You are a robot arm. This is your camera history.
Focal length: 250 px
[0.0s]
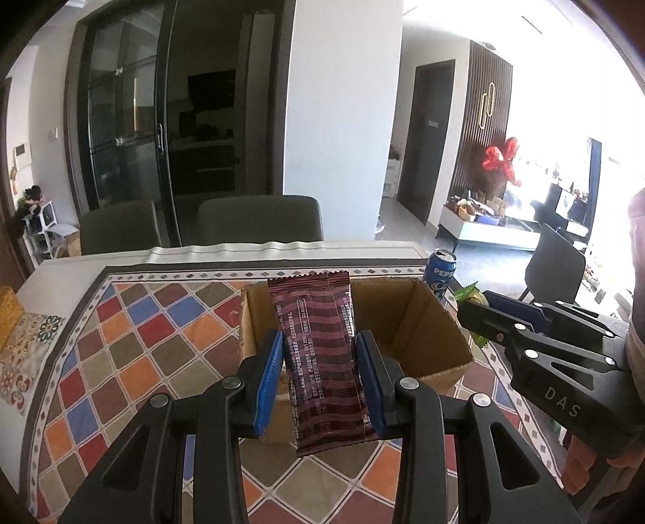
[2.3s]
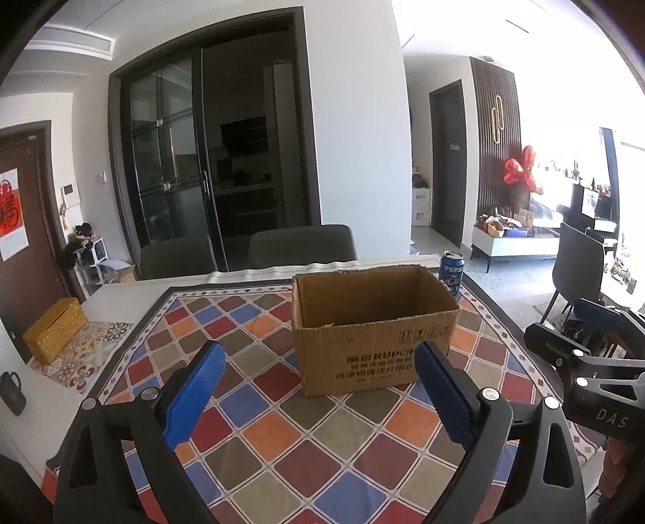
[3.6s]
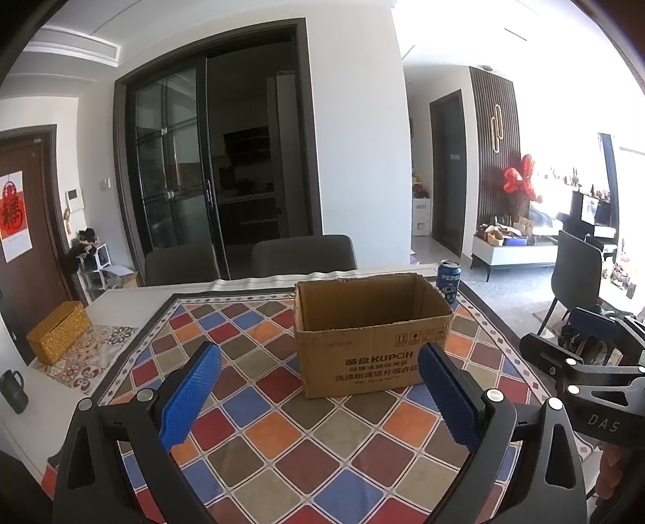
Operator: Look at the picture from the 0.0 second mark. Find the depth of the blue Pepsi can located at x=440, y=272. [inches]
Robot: 18.3 in
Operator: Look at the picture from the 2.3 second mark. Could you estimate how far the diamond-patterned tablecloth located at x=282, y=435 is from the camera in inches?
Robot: 12.0 in
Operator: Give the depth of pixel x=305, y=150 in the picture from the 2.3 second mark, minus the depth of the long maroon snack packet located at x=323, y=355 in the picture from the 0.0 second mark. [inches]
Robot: 48.3 in
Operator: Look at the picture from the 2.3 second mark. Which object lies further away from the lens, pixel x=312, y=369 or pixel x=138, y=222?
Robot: pixel x=138, y=222
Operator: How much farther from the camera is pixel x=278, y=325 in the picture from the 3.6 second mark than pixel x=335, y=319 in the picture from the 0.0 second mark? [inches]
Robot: 18.1 in
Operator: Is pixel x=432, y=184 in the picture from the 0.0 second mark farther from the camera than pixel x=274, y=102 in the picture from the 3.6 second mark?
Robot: yep
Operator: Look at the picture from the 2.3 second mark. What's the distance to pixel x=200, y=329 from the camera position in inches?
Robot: 21.5 in
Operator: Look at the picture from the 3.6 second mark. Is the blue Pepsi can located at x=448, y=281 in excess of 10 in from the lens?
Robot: yep
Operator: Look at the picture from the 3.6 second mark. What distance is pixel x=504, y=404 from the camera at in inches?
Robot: 2.3 in
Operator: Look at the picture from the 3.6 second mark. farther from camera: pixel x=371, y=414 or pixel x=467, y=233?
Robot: pixel x=467, y=233
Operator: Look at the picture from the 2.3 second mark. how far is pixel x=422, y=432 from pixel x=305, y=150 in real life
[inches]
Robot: 57.2 in
